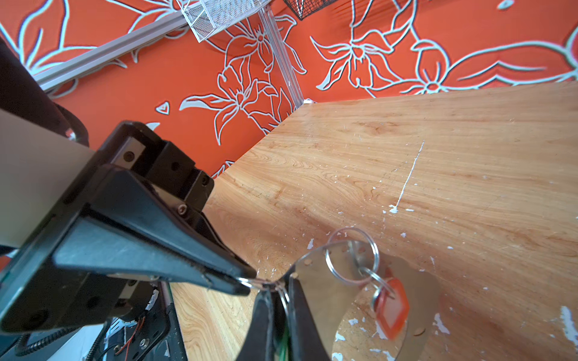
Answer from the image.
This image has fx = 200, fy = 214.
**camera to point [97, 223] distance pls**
90 millimeters

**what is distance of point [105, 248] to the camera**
86 millimeters

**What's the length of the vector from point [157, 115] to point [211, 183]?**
608 millimeters

